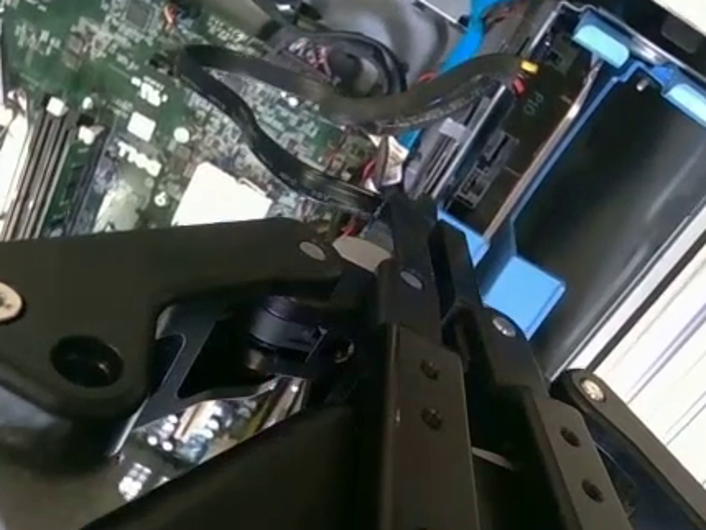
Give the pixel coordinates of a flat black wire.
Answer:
[320,89]

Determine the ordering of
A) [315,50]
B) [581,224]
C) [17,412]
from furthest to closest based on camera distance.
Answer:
[315,50] → [581,224] → [17,412]

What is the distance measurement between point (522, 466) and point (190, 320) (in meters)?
0.052

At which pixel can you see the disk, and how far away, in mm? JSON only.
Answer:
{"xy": [537, 124], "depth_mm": 200}

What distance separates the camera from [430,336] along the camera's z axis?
0.349ft

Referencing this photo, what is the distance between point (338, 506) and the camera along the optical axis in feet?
0.246

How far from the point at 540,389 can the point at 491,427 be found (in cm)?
1.1

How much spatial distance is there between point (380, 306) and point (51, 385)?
54mm

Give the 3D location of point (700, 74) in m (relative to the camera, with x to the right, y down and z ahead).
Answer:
(0.100, -0.055, 0.181)

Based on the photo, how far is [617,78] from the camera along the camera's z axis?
20.9 centimetres

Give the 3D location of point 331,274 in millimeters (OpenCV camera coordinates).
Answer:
(-4, 2, 113)

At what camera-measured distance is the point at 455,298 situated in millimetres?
132

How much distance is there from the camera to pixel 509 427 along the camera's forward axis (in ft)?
0.323

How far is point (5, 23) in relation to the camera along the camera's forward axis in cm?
36.3

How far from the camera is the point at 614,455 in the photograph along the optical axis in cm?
10.5

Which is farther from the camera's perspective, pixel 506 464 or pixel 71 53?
pixel 71 53

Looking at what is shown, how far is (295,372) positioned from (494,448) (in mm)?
35

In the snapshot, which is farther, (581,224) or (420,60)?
(420,60)

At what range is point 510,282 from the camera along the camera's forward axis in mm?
218
